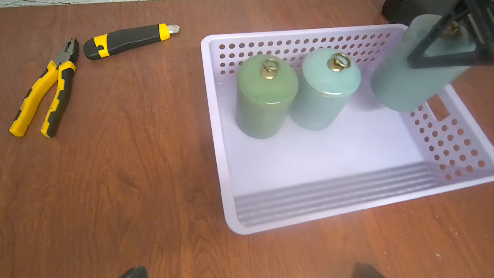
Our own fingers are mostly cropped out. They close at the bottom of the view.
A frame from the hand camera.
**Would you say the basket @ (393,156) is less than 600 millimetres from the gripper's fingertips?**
yes

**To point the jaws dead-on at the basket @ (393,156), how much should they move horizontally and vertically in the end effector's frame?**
224 millimetres right / 82 millimetres down

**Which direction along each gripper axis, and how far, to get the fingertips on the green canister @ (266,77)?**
18 millimetres right / 37 millimetres up / 219 millimetres forward

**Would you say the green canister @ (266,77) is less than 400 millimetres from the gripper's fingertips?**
yes

